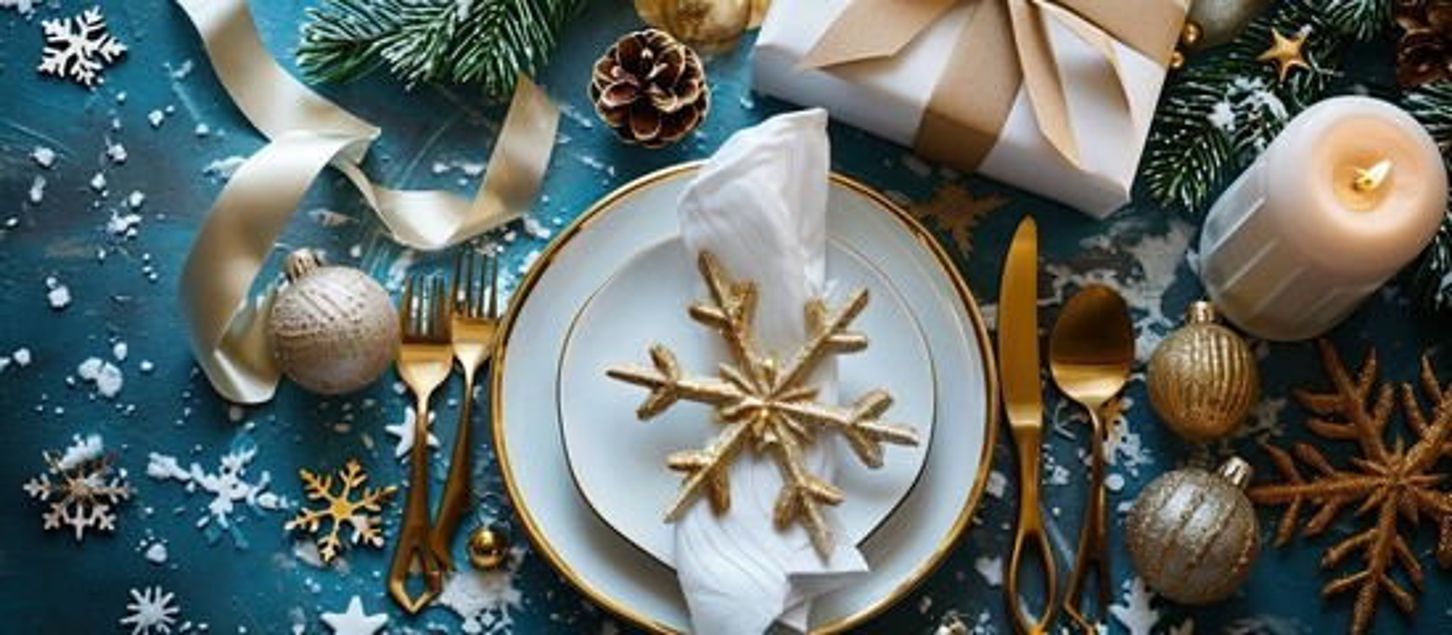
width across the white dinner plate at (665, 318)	0.2m.
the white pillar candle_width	0.1m.
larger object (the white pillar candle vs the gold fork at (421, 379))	The gold fork.
